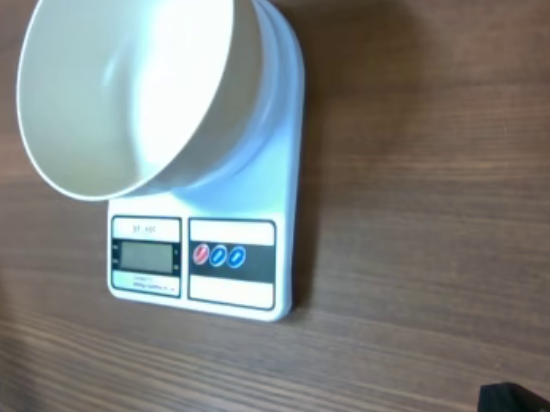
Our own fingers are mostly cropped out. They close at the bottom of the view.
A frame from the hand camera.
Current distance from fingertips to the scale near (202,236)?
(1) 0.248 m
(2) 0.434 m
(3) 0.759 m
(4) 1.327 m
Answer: (1) 0.248 m
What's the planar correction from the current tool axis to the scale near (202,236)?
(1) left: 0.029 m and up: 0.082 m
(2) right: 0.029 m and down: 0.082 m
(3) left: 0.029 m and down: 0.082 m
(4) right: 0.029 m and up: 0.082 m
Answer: (3) left: 0.029 m and down: 0.082 m
